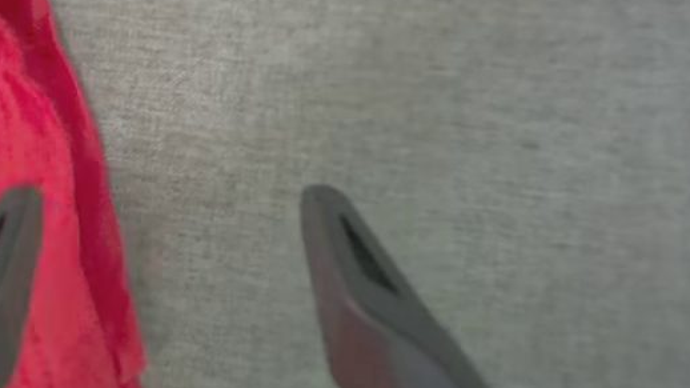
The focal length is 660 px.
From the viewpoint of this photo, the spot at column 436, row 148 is 14.3 cm away.
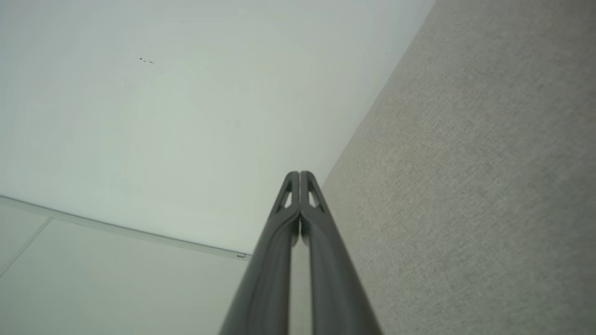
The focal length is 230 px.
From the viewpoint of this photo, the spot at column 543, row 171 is 13.0 cm away.
